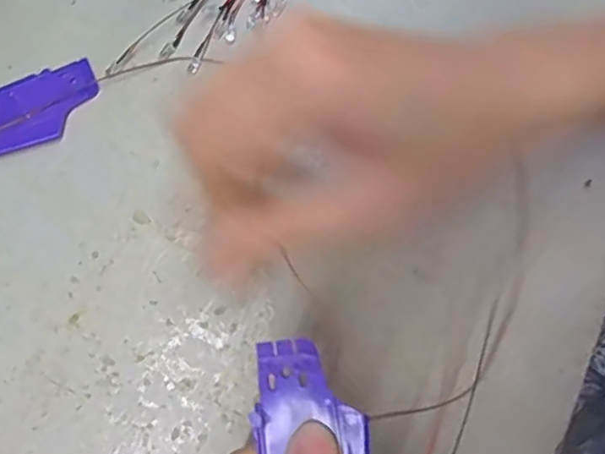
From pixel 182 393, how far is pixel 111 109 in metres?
0.149

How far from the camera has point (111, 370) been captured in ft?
0.990

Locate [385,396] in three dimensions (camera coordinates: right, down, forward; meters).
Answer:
(0.039, 0.079, 0.304)

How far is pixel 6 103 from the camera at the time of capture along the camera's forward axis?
312 mm

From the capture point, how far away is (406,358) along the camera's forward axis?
1.013ft

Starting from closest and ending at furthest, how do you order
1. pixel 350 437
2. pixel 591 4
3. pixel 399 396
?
1. pixel 350 437
2. pixel 399 396
3. pixel 591 4

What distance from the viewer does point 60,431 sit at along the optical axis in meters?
0.296

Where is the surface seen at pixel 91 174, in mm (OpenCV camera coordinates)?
(-110, -27, 312)

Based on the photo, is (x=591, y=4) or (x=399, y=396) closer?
(x=399, y=396)

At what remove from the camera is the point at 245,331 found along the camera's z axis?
1.008ft

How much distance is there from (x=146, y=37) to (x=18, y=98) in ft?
0.247

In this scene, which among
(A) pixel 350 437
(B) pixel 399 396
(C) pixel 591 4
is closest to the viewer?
(A) pixel 350 437

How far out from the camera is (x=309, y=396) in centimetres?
22.8

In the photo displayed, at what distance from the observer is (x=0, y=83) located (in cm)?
31.4

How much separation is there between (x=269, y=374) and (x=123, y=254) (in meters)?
0.117

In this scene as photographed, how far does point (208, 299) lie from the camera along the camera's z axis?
0.309 m

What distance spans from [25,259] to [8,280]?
13mm

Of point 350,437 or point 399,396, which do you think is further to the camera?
point 399,396

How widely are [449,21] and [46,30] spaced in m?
0.220

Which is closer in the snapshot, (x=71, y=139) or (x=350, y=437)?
(x=350, y=437)

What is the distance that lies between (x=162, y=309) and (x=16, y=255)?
80 millimetres

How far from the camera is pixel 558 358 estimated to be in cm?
31.4

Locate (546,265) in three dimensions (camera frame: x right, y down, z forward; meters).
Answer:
(0.120, 0.018, 0.319)
